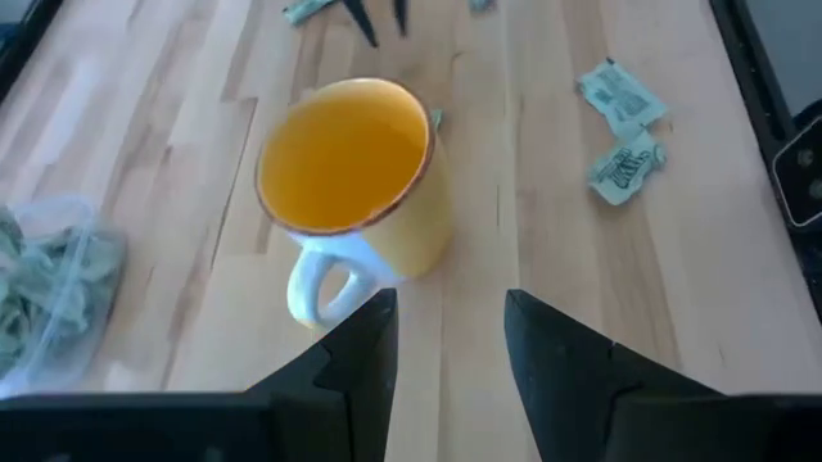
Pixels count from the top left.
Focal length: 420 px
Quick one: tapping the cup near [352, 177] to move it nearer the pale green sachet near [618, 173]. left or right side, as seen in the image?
left
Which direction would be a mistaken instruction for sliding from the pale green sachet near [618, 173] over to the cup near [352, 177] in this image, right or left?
right
